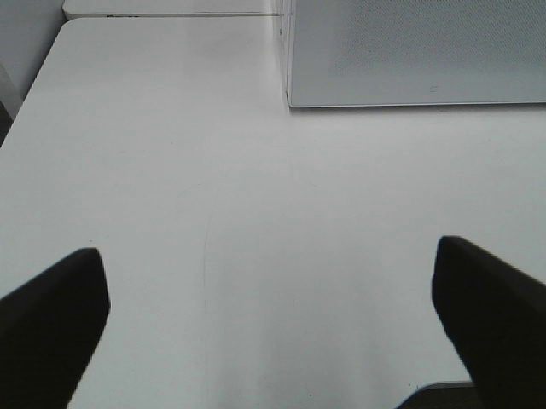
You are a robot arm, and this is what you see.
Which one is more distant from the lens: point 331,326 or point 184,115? Point 184,115
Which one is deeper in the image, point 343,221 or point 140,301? Point 343,221
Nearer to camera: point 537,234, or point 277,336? Point 277,336
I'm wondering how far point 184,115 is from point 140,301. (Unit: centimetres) 25.2 centimeters
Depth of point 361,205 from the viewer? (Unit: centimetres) 44.2 centimeters
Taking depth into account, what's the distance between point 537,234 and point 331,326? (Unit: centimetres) 23.1 centimeters
